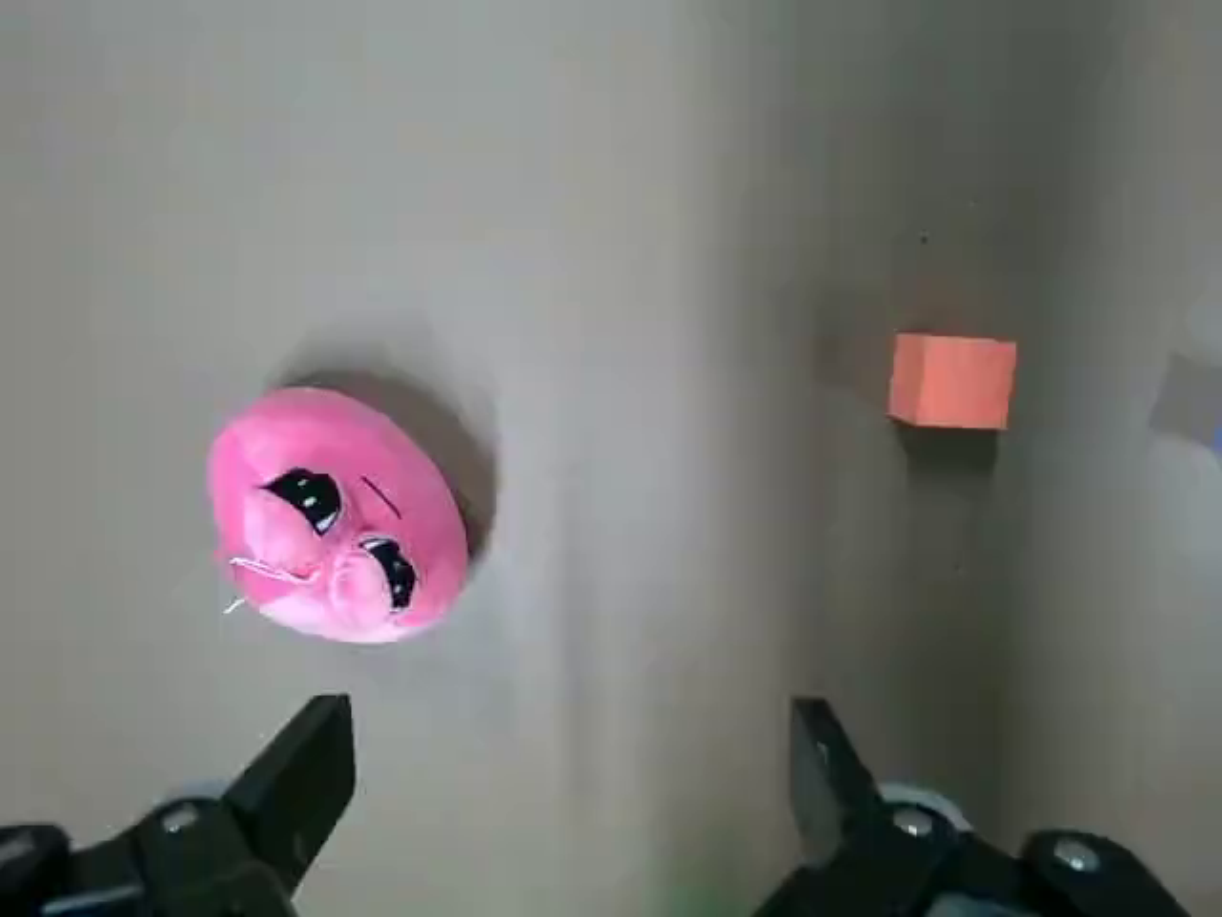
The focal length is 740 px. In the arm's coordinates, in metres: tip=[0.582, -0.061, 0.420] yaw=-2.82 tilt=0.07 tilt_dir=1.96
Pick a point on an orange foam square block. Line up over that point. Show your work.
Orange foam square block: at (948, 381)
Going straight down, the gripper lands at: (610, 428)
Gap right in the picture ≈ 0.234 m
Gap up in the picture ≈ 0.041 m
Picture right, in the arm's axes = (cos(yaw), sin(yaw)) = (cos(-2.82), sin(-2.82)) = (-0.949, -0.316)
Picture up, in the arm's axes = (-sin(yaw), cos(yaw)) = (0.316, -0.949)
Move = gap right × picture right + gap up × picture up = 0.234 × (-0.949, -0.316) + 0.041 × (0.316, -0.949) = (-0.209, -0.113) m
Target = tip + move = (0.582, -0.061) + (-0.209, -0.113) = (0.373, -0.174) m
Distance to move = √((-0.209)² + (-0.113)²) = 0.238 m
Lined up before the move (within 0.02 m)? 0.238 ≥ 0.02, so no
